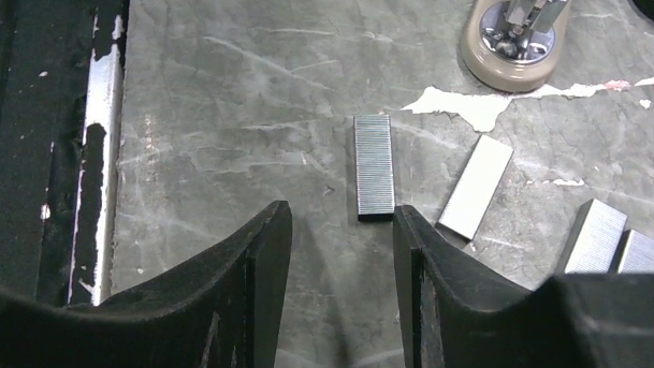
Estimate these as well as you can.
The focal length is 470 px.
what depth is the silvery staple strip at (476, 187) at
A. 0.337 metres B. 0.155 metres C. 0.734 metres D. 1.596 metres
B. 0.155 metres
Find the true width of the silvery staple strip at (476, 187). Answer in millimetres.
12 millimetres
